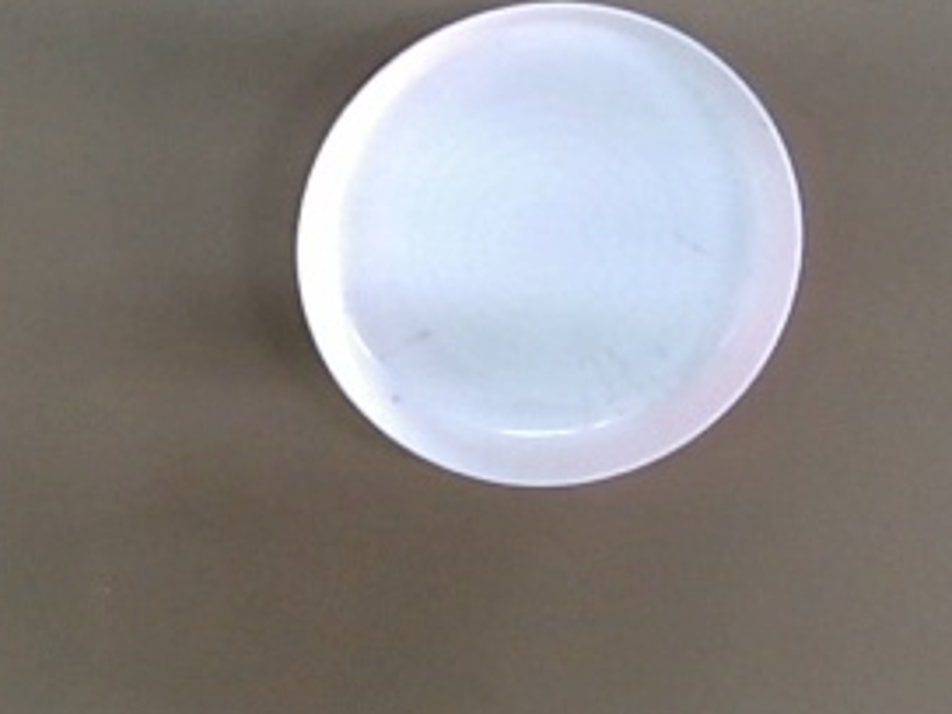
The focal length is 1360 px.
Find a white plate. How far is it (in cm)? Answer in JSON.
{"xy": [551, 222], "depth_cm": 51.1}
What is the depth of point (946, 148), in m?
0.505
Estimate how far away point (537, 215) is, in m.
0.510
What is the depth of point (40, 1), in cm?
48.3
